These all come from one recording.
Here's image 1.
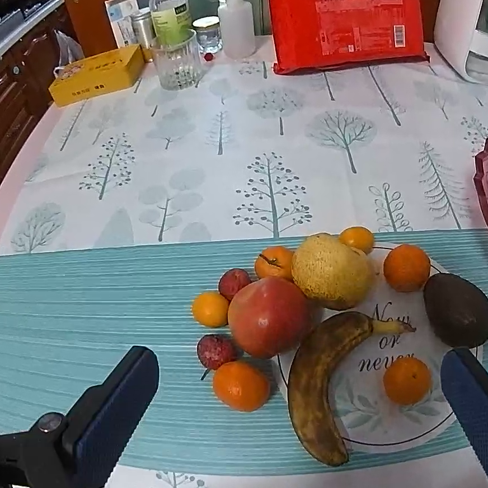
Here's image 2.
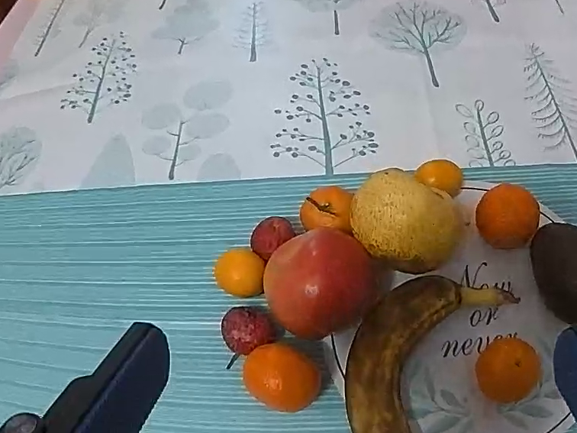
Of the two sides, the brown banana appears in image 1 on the right.
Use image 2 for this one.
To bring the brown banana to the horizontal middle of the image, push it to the left.
